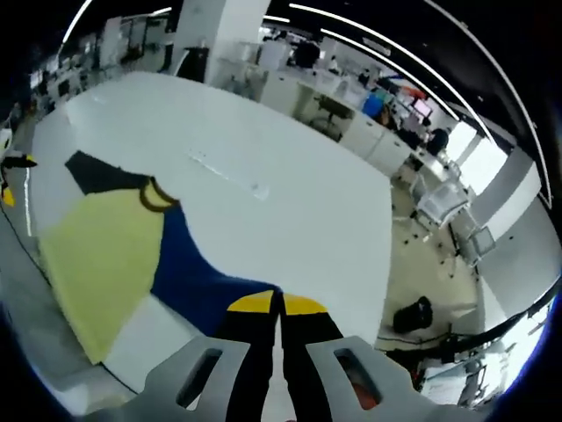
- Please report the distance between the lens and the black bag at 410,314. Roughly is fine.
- 101cm.
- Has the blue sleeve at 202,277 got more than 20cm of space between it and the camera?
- Yes.
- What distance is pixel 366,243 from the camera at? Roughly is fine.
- 53cm.
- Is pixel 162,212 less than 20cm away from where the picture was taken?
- No.
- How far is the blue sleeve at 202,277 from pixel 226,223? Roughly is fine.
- 14cm.
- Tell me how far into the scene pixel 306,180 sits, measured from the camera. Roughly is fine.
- 62cm.
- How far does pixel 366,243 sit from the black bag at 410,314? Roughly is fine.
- 114cm.
